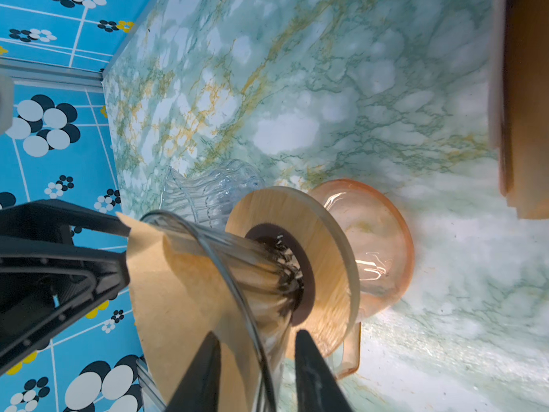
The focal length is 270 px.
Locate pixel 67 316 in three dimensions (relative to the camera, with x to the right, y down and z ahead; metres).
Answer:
(-0.097, 0.048, 0.120)

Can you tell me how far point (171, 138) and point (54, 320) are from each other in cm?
35.3

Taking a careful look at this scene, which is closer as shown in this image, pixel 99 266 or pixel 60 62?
pixel 99 266

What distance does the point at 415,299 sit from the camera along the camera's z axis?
0.212 meters

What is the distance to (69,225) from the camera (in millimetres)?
159

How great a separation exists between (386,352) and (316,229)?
0.157 metres

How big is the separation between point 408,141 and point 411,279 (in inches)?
3.79

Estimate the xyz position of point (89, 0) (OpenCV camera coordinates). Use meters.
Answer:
(-0.323, -0.335, 0.426)

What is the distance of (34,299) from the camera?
134mm

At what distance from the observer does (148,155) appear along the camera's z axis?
0.497 metres

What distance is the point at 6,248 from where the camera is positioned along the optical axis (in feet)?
0.343

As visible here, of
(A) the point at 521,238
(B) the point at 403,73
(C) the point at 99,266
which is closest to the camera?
(C) the point at 99,266

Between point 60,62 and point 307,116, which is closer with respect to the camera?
point 307,116

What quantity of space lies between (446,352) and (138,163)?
1.825 feet

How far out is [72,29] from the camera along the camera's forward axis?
1.596 ft

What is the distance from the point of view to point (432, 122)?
184mm

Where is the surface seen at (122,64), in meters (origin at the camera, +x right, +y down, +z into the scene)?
(-0.318, -0.277, 0.521)

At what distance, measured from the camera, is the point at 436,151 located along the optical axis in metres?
0.186

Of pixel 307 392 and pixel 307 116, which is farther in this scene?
pixel 307 116

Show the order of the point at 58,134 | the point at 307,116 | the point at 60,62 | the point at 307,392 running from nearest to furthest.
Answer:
the point at 307,392 → the point at 307,116 → the point at 60,62 → the point at 58,134

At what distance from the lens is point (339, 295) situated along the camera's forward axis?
13.8cm

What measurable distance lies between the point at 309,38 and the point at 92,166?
0.682m

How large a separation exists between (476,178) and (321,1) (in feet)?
0.573
